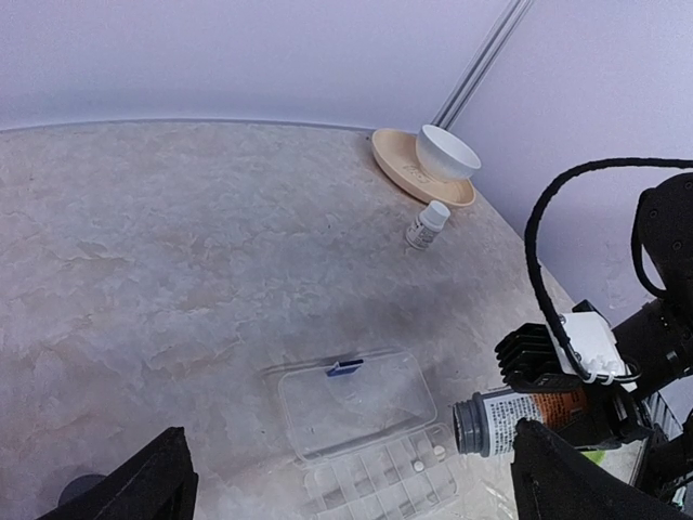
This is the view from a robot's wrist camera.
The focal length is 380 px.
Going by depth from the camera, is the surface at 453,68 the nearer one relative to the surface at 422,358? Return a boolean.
False
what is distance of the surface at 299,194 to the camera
44.9 centimetres.
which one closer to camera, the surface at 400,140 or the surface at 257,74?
The surface at 257,74.
